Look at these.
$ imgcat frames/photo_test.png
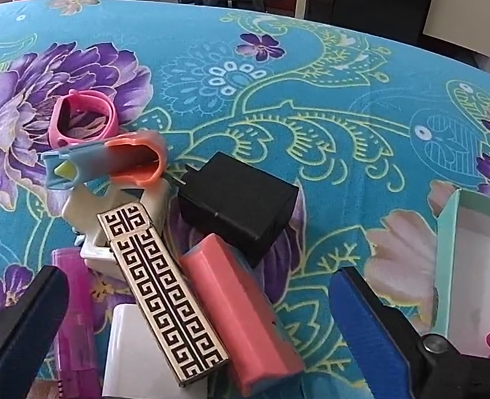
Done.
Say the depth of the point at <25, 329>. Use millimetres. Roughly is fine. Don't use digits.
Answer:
seventy-four millimetres
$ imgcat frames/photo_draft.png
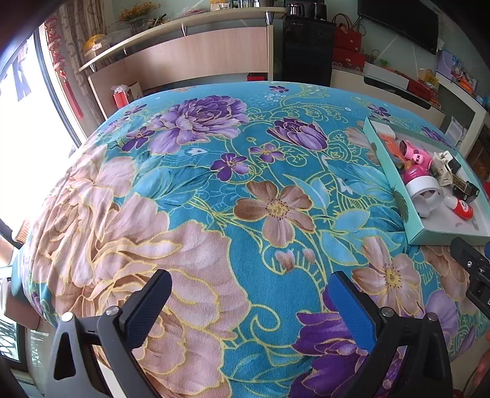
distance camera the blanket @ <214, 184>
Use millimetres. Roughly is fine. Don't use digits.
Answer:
one hundred ninety-six millimetres
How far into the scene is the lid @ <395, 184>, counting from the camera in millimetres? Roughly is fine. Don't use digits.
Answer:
one hundred seventy-four millimetres
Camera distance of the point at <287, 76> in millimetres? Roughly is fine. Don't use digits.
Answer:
one thousand millimetres
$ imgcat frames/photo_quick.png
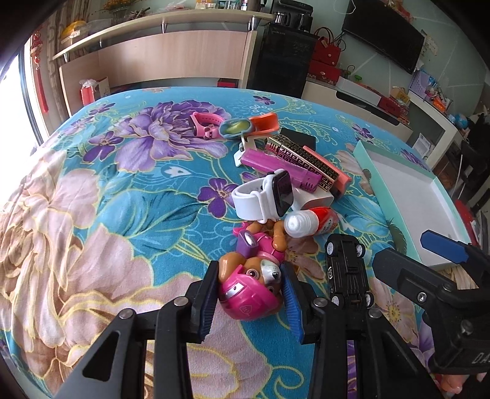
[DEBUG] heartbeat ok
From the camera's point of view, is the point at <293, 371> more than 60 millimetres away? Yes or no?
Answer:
yes
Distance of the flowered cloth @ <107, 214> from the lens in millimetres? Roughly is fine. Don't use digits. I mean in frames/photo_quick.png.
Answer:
one hundred forty-one millimetres
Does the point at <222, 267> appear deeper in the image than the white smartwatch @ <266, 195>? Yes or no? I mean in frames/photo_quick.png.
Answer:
no
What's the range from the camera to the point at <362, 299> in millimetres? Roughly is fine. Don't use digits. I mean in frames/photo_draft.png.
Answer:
seventy-two millimetres
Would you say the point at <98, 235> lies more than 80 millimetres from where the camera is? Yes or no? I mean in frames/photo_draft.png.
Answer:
yes
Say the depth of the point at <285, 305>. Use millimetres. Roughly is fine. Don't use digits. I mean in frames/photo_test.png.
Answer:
one hundred seventy-two millimetres
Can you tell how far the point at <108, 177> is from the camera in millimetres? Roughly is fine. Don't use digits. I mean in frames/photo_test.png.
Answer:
one hundred seventy millimetres
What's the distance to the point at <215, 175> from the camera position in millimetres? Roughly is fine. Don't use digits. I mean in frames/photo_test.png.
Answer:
one hundred eighty-six millimetres
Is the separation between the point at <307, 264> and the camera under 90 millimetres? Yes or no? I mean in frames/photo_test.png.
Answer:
no
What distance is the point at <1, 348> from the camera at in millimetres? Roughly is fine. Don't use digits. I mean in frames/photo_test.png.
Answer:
sixty-three millimetres
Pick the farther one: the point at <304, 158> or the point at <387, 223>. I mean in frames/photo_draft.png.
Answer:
the point at <304, 158>
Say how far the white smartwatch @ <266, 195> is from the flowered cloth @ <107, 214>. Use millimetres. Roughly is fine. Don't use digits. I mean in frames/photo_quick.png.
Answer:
one hundred forty-seven millimetres
